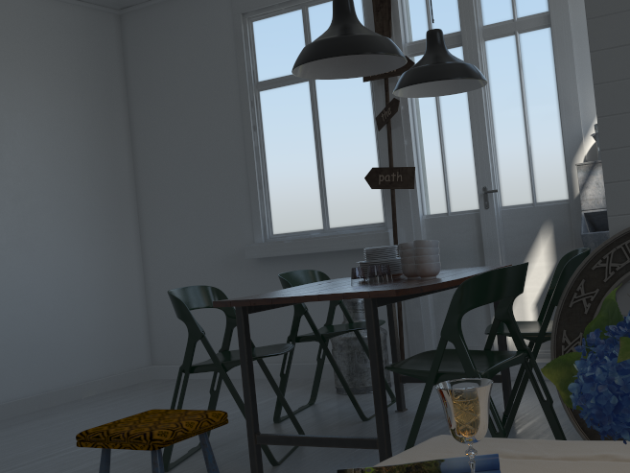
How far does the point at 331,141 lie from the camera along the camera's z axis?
735cm

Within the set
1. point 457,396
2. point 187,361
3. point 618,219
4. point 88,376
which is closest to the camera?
point 457,396

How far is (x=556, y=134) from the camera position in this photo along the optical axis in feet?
20.5

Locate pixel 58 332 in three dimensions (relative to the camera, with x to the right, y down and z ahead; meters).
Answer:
(-2.25, 0.84, 7.70)

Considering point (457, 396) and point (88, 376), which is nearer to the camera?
point (457, 396)

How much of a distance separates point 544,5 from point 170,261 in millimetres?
4267

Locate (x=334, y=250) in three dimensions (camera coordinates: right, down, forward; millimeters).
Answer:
(163, 119, 7122)

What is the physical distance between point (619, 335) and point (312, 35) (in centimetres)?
666

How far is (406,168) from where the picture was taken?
6690 mm

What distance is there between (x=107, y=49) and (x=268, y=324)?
10.3 ft

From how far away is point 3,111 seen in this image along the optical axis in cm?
742

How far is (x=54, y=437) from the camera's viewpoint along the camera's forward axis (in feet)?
20.3

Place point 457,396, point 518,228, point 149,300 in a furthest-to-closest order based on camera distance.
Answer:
1. point 149,300
2. point 518,228
3. point 457,396

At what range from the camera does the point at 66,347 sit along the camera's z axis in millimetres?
7762

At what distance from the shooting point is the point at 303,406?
620 centimetres

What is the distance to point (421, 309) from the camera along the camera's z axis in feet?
22.5

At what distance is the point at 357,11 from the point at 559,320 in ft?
13.6

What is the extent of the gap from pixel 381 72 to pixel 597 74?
1588mm

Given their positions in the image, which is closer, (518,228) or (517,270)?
(517,270)

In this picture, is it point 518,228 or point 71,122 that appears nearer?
point 518,228

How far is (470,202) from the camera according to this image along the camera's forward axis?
262 inches

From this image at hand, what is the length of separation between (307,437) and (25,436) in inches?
118

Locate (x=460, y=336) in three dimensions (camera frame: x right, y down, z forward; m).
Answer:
(0.61, 0.42, 3.52)
